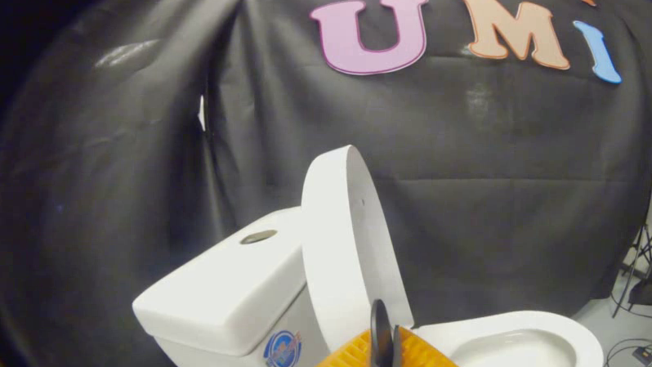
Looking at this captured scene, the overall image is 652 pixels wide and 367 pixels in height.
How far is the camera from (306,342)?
20.5cm

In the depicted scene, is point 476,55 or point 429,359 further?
point 476,55

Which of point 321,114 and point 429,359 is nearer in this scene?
point 429,359

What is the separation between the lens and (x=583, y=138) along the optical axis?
0.509 metres

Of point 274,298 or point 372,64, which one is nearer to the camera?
point 274,298

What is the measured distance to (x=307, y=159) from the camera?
69.5 centimetres

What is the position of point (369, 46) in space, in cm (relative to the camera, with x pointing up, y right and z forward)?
(42.2, 8.8, 62.2)

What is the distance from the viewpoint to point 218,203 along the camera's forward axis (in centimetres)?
64.1

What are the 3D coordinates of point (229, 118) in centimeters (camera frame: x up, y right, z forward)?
(19.1, -24.7, 62.8)

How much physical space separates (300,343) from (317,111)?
60.7 cm

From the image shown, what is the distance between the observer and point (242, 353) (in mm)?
144

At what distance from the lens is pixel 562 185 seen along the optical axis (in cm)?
54.4

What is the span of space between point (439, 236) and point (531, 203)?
29.2cm

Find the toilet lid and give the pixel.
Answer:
[346,252]

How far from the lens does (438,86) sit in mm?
608

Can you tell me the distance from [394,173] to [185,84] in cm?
60.7

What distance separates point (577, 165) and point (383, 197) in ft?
1.962

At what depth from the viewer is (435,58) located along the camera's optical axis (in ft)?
1.955
